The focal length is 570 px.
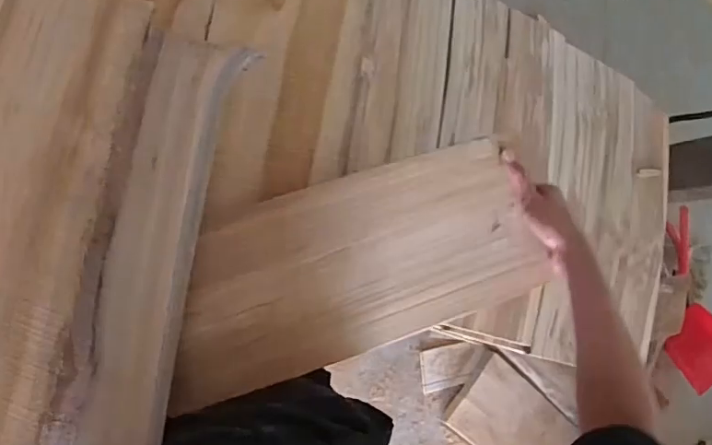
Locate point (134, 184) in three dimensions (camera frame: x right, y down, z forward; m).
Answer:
(-0.205, -0.039, 0.502)

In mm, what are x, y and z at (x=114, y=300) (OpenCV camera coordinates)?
(-222, 70, 485)

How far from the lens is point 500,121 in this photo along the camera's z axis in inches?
29.86

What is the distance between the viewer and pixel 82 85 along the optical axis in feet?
1.408

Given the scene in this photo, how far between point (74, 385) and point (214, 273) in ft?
0.564

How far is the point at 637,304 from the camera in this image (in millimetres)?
866

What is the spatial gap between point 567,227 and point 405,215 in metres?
0.177

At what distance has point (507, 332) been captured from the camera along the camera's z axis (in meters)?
0.749

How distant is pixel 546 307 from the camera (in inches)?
30.00

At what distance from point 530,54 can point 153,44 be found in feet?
1.808

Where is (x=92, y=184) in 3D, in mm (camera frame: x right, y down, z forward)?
(-212, -35, 427)

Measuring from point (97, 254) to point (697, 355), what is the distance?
6.703 ft

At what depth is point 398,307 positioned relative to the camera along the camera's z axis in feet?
1.955

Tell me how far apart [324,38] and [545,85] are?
1.146ft

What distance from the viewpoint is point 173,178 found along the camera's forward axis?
0.514 metres

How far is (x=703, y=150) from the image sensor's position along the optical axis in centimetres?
144.6

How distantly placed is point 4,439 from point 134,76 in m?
0.335

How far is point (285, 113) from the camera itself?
624 mm
